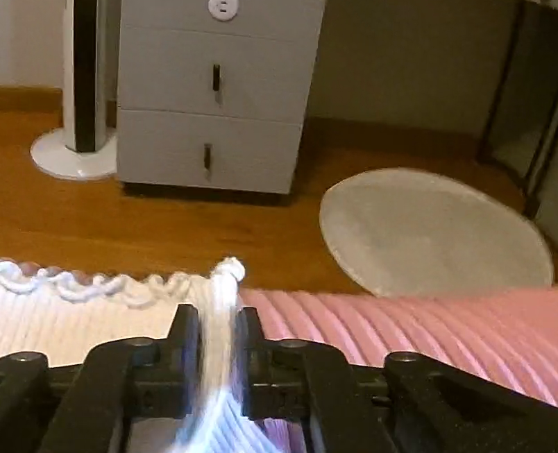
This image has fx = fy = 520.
How much is the distance from pixel (335,13) to pixel (414,72), in feet?
=> 1.0 feet.
If I'm looking through this camera, how far away is pixel (335,13), in feet?
=> 4.4 feet.
I'd like the distance from the camera to pixel (362,176). Answer in feet.
=> 4.6 feet.
